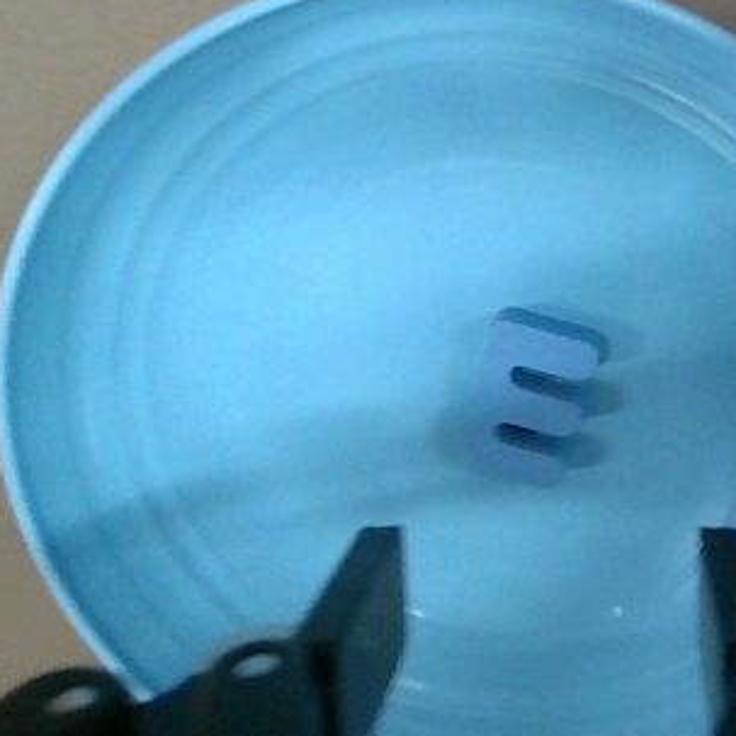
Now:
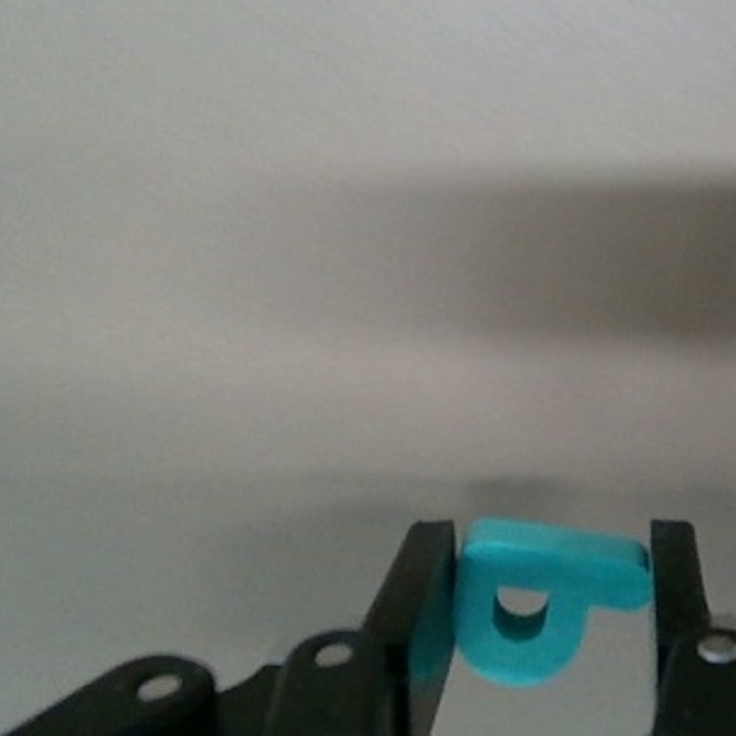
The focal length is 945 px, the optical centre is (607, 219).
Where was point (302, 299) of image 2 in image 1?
out of view
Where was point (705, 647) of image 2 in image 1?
on the gripper
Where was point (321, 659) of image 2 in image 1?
on the gripper
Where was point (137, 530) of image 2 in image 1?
out of view
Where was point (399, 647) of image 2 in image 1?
on the gripper
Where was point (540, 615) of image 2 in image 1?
moved
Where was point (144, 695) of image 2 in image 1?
on the gripper
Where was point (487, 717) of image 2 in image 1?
out of view
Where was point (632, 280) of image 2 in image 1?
out of view
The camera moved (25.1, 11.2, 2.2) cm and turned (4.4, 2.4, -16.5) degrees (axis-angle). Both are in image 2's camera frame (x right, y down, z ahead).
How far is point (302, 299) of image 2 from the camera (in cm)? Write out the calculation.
Match in image 1: out of view, so can't triangulate
Depth ≈ 18.1 cm
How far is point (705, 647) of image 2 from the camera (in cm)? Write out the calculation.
Match in image 1: it moves with the camera, so can't triangulate
Depth ≈ 11.7 cm
